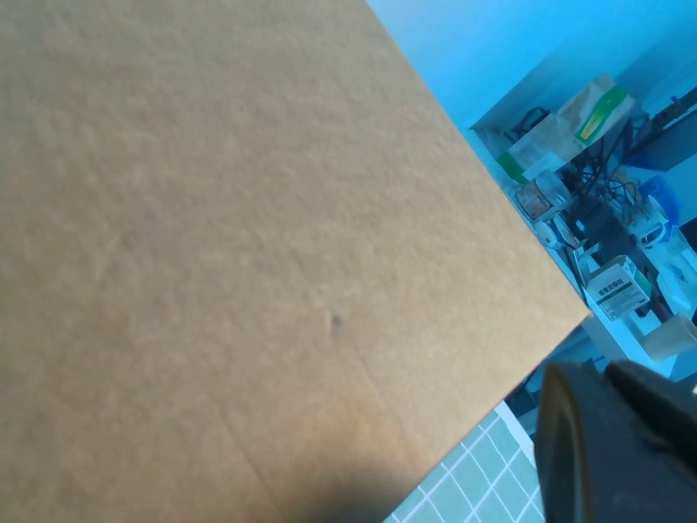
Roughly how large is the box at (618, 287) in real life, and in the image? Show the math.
Actual size ≈ 8.9 cm
Edge pixels: (603, 265), (634, 310)
Size in the image = sqrt((634 - 603)^2 + (310 - 265)^2) = 55 px
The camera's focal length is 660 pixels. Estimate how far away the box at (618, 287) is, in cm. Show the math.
Distance from the camera = focal length * actual size / size in the image = 660 * 8.9 / 55 = 106.8 cm
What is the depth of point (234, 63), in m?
0.138
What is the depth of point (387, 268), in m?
0.131
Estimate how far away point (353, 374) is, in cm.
10.5
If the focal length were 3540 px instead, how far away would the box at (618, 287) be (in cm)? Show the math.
Distance from the camera = focal length * actual size / size in the image = 3540 * 8.9 / 55 = 572.8 cm
